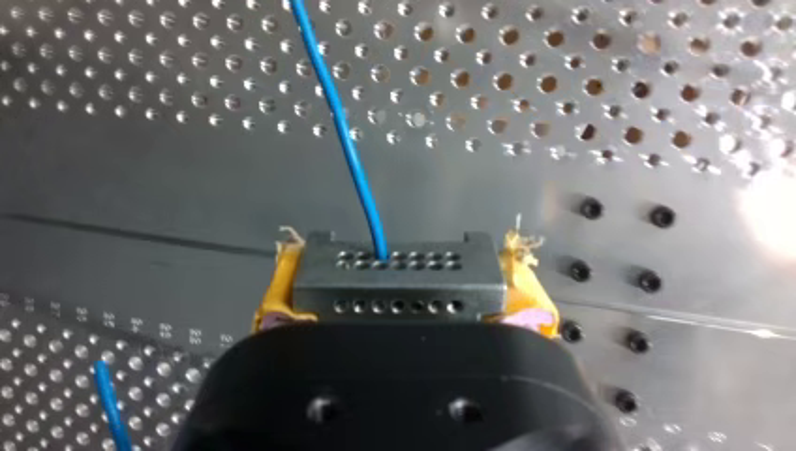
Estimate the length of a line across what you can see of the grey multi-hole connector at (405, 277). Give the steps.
Actual span ≈ 4.2 cm
Endpoints: (297, 277), (502, 277)
Span in the image = 502 - 297 = 205 px
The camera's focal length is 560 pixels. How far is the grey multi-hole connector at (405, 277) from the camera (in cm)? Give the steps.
Depth = focal length · actual span / span in the image = 560 · 4.2 / 205 = 11.5 cm
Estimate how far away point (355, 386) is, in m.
0.075
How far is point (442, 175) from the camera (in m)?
0.280
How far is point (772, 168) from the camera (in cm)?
24.3
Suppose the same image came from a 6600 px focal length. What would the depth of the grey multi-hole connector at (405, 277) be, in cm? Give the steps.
Depth = focal length · actual span / span in the image = 6600 · 4.2 / 205 = 135.2 cm
